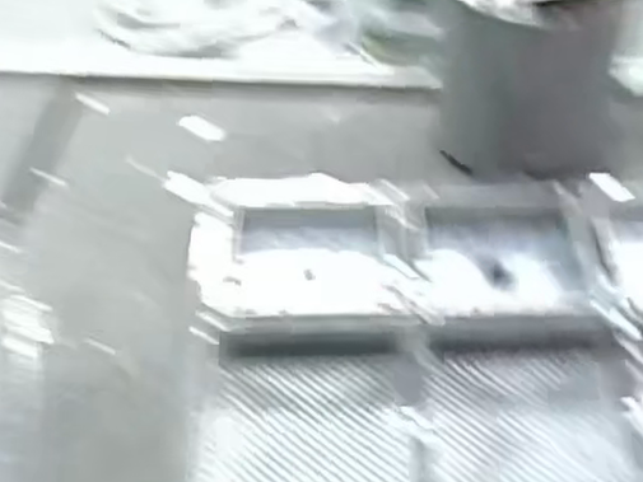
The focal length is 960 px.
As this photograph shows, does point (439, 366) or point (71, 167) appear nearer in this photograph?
point (439, 366)

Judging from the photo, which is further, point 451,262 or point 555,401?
point 451,262

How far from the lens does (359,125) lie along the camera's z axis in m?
0.931

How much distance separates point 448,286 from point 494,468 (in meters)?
0.184

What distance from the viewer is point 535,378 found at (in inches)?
26.26

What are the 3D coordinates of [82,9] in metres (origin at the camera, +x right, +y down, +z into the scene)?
(-0.261, -0.254, 1.062)

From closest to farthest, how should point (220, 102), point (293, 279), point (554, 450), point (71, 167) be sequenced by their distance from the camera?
point (554, 450) < point (293, 279) < point (71, 167) < point (220, 102)

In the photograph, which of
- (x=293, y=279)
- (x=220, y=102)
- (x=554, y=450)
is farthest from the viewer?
(x=220, y=102)

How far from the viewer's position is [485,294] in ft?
2.475

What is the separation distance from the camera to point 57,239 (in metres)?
0.806

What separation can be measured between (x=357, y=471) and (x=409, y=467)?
0.034 m

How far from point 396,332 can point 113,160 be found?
354 millimetres

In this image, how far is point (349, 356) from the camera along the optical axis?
0.669m

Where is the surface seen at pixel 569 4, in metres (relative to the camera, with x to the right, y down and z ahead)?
(0.205, -0.196, 0.777)

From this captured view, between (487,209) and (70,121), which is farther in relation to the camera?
(70,121)

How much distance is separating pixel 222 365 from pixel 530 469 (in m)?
0.216

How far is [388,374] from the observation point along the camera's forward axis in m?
0.662

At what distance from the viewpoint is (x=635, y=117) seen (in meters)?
1.009

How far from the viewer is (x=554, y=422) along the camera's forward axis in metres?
0.641

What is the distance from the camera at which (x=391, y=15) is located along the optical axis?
1020mm

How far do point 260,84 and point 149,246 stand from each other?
0.274 metres

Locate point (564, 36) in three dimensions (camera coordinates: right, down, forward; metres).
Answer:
(0.208, -0.175, 0.805)

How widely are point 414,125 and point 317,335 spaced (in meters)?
0.322
